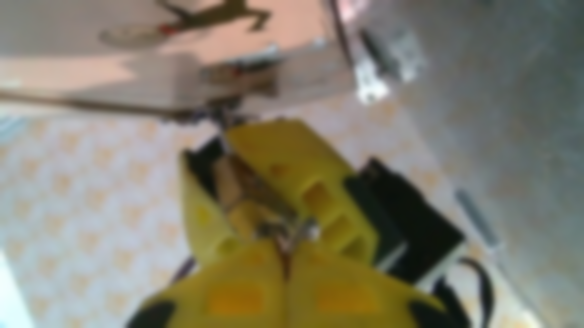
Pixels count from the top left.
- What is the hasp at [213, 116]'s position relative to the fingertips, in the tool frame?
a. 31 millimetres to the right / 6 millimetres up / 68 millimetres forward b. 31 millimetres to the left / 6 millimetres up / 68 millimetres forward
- b.
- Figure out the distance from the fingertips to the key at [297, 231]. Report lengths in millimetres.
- 7 millimetres
